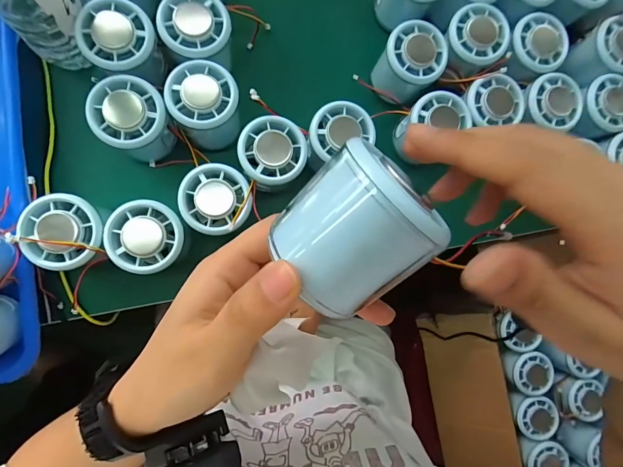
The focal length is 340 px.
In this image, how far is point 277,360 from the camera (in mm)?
175

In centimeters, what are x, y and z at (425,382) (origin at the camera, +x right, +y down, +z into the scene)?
(17.5, 23.0, 52.1)

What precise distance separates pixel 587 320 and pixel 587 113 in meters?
0.321

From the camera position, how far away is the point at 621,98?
0.339 m

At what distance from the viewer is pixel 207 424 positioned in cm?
19.4

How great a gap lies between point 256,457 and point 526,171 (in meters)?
0.272

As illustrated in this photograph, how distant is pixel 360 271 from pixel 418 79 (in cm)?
24.6

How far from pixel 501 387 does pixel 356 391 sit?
21.8cm

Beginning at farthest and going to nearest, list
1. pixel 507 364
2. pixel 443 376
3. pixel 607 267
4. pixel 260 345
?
1. pixel 443 376
2. pixel 507 364
3. pixel 260 345
4. pixel 607 267

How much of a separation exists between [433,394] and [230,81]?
1.668 feet

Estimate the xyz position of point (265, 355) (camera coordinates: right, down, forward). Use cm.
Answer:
(-2.3, 6.2, 17.1)

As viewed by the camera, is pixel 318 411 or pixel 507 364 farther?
pixel 507 364

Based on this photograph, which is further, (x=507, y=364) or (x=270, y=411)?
(x=507, y=364)

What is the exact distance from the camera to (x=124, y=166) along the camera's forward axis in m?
0.313

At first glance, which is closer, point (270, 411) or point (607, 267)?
point (607, 267)

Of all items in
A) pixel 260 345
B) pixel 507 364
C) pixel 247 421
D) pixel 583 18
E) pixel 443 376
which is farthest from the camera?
pixel 443 376

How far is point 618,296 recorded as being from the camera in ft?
0.363

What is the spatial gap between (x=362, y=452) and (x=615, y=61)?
1.446 feet

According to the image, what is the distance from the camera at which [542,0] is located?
0.333 m

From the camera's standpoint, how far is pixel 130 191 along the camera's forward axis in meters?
0.317

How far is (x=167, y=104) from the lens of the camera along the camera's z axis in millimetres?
272

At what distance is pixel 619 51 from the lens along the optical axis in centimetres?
34.4

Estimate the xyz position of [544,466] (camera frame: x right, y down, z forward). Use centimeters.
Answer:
(30.8, 30.8, 44.8)
